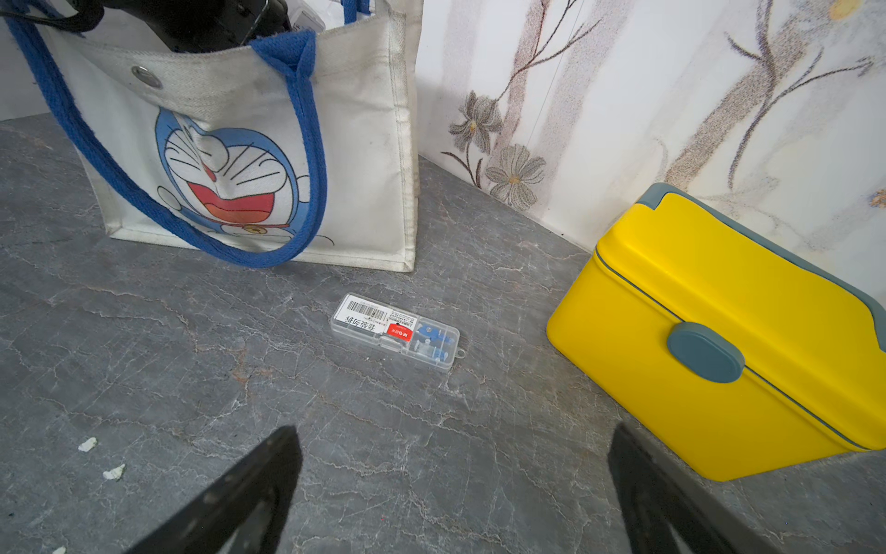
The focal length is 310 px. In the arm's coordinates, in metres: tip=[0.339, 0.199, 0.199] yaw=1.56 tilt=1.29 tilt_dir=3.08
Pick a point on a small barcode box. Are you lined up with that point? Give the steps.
Small barcode box: at (376, 324)
Spot straight below the gripper: (400, 547)
Gap right in the image ~ -0.046 m
Gap up in the image ~ 0.155 m
Image right, in the arm's axes = (cos(yaw), sin(yaw)) = (cos(1.56), sin(1.56)) = (0.011, 1.000)
Image up, in the arm's axes = (-sin(yaw), cos(yaw)) = (-1.000, 0.011)
Move = gap right * image right + gap up * image up = -0.046 * (0.011, 1.000) + 0.155 * (-1.000, 0.011) = (-0.156, -0.044) m
Target = tip + move = (0.339, 0.199) + (-0.156, -0.044) = (0.183, 0.155) m
Distance to move = sqrt((-0.156)**2 + (-0.044)**2) = 0.162 m
Lined up (within 0.02 m)? 0.162 >= 0.02, so no
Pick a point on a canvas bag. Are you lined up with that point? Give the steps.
Canvas bag: at (254, 160)
Spot straight below the gripper: (400, 547)
Gap right in the image ~ -0.146 m
Gap up in the image ~ 0.185 m
Image right, in the arm's axes = (cos(yaw), sin(yaw)) = (cos(1.56), sin(1.56)) = (0.011, 1.000)
Image up, in the arm's axes = (-sin(yaw), cos(yaw)) = (-1.000, 0.011)
Move = gap right * image right + gap up * image up = -0.146 * (0.011, 1.000) + 0.185 * (-1.000, 0.011) = (-0.187, -0.144) m
Target = tip + move = (0.339, 0.199) + (-0.187, -0.144) = (0.152, 0.055) m
Distance to move = sqrt((-0.187)**2 + (-0.144)**2) = 0.236 m
Lined up (within 0.02 m)? 0.236 >= 0.02, so no
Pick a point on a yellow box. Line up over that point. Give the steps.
Yellow box: at (786, 402)
Spot straight below the gripper: (400, 547)
Gap right in the image ~ 0.245 m
Gap up in the image ~ 0.066 m
Image right, in the arm's axes = (cos(yaw), sin(yaw)) = (cos(1.56), sin(1.56)) = (0.011, 1.000)
Image up, in the arm's axes = (-sin(yaw), cos(yaw)) = (-1.000, 0.011)
Move = gap right * image right + gap up * image up = 0.245 * (0.011, 1.000) + 0.066 * (-1.000, 0.011) = (-0.063, 0.246) m
Target = tip + move = (0.339, 0.199) + (-0.063, 0.246) = (0.276, 0.445) m
Distance to move = sqrt((-0.063)**2 + 0.246**2) = 0.254 m
Lined up to begin with (within 0.02 m)? 0.254 >= 0.02, so no
